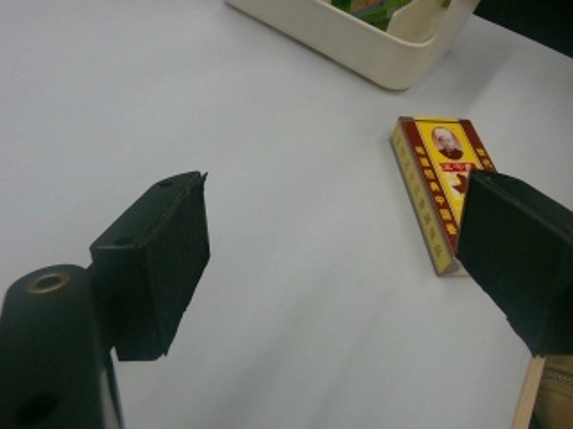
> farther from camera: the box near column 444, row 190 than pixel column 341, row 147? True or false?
False
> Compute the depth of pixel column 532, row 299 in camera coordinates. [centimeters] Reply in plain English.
From the lens, pixel column 532, row 299 is about 7.8 cm away.
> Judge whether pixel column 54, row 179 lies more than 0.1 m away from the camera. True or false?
True
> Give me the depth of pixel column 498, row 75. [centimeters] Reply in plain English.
The depth of pixel column 498, row 75 is 38.2 cm.
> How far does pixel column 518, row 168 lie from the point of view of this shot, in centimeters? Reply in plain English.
From the lens, pixel column 518, row 168 is about 30.2 cm away.
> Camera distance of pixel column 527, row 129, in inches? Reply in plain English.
The distance from the camera to pixel column 527, row 129 is 13.2 in.
